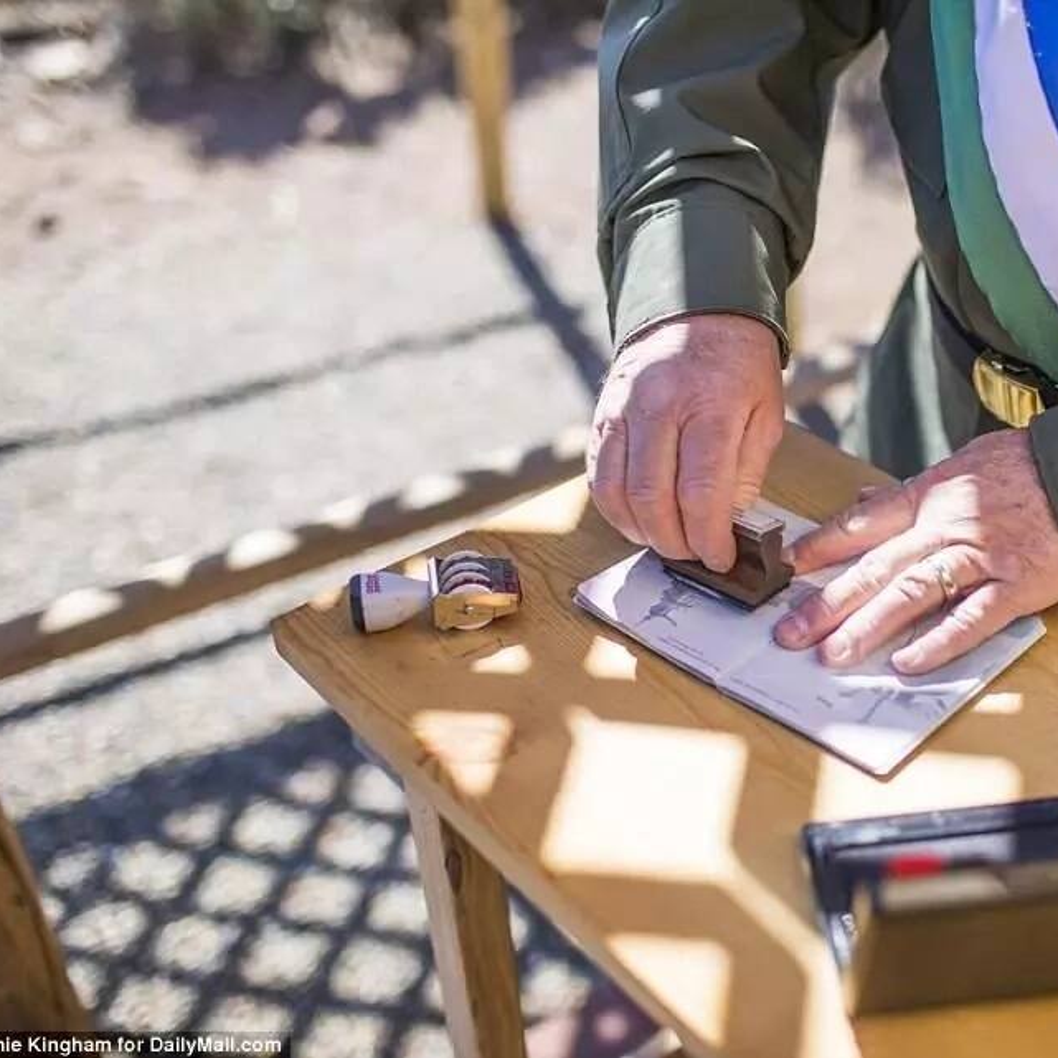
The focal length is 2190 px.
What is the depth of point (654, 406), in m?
1.068
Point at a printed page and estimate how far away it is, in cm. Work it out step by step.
Location: (798, 677)
Edges: (576, 591), (959, 707)
Apparent span = √((959 − 576)² + (707 − 591)²) = 400 px
Real span ≈ 18.5 cm
Depth = focal length × real span ÷ apparent span = 2190 × 18.5 ÷ 400 = 101.3 cm
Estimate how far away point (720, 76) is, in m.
1.159
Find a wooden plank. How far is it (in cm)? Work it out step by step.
Location: (469, 938)
Edges: (416, 789), (499, 1057)
Apparent span = √((499 − 416)² + (1057 − 789)²) = 281 px
Real span ≈ 14.8 cm
Depth = focal length × real span ÷ apparent span = 2190 × 14.8 ÷ 281 = 115.3 cm
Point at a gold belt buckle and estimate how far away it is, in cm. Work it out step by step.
Location: (1007, 395)
Edges: (974, 372), (1039, 413)
Apparent span = √((1039 − 974)² + (413 − 372)²) = 77 px
Real span ≈ 4.0 cm
Depth = focal length × real span ÷ apparent span = 2190 × 4.0 ÷ 77 = 113.8 cm
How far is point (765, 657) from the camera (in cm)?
102.7
